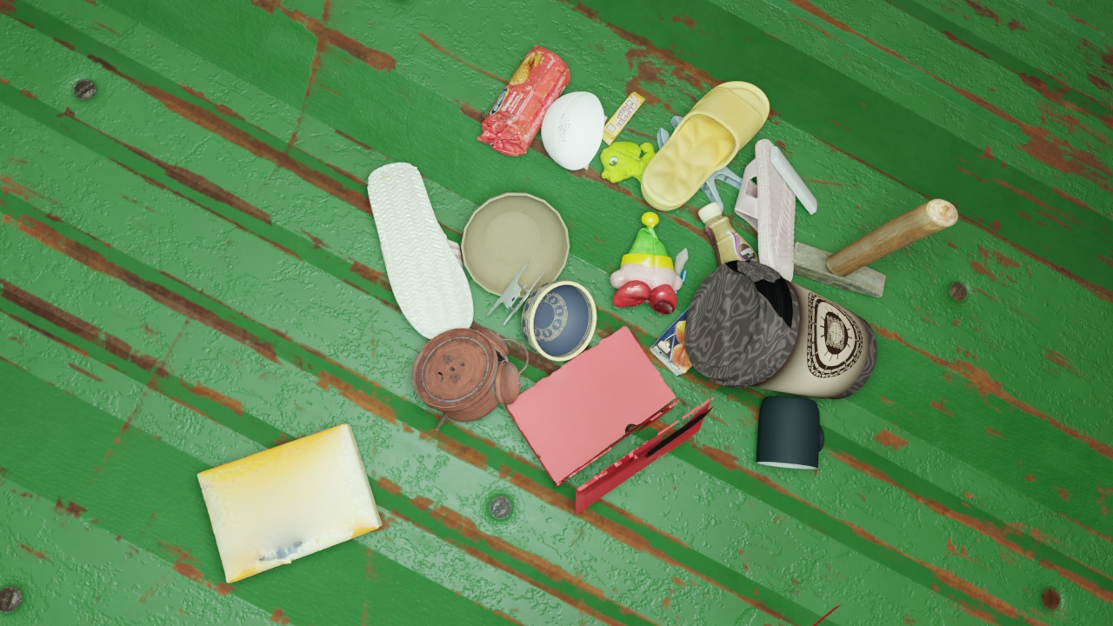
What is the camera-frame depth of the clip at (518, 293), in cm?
111.8
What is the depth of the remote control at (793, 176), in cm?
122.1
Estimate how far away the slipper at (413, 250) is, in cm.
113.6
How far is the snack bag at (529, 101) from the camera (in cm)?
119.0
